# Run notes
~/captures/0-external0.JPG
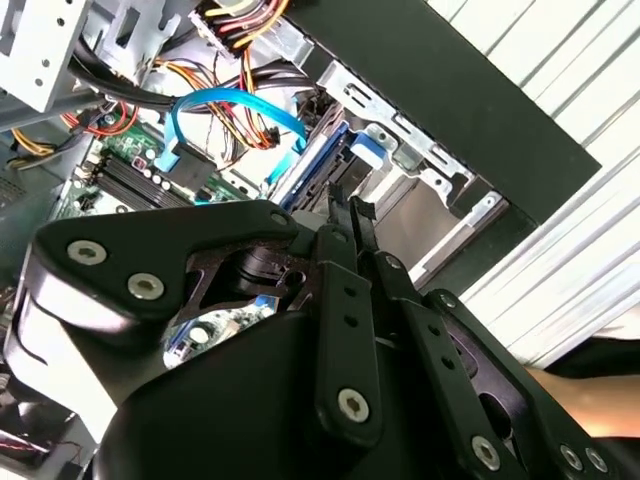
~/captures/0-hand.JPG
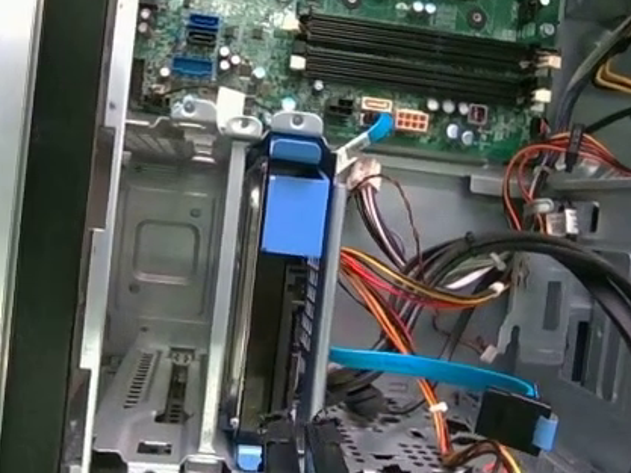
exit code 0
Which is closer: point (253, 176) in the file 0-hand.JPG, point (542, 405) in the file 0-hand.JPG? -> Point (542, 405) in the file 0-hand.JPG.
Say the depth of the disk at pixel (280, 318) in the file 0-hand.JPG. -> 20.8 cm.
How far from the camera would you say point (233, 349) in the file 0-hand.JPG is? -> 21.0 cm.
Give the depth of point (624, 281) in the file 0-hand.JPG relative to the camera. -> 27.1 cm.
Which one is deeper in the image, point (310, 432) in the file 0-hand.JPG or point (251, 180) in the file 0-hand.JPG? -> Point (251, 180) in the file 0-hand.JPG.
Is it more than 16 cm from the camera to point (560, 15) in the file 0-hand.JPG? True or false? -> True.
